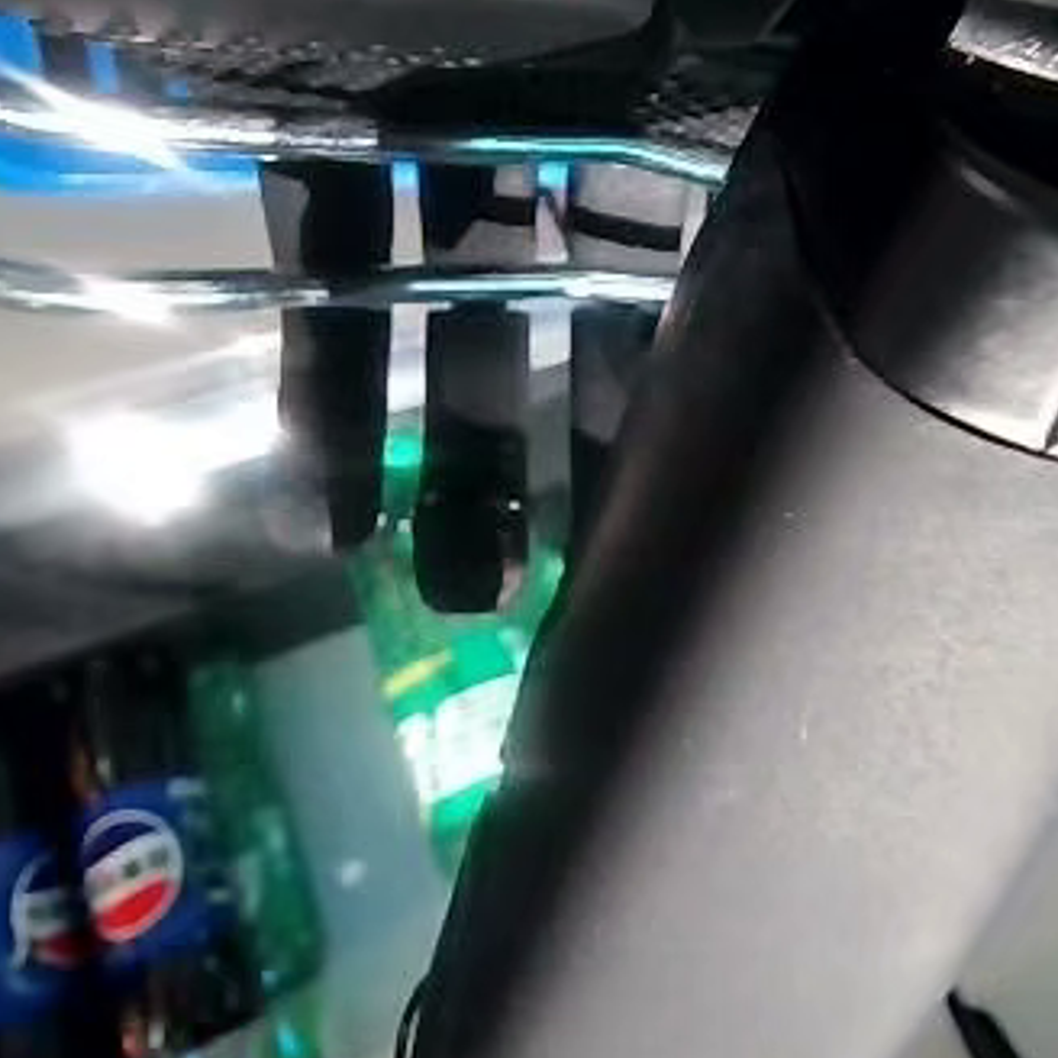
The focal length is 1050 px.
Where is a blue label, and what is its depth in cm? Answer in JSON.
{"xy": [156, 888], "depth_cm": 43.4}
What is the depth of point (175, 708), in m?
0.487
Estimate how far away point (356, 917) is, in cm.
52.3
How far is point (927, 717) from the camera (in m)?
0.069
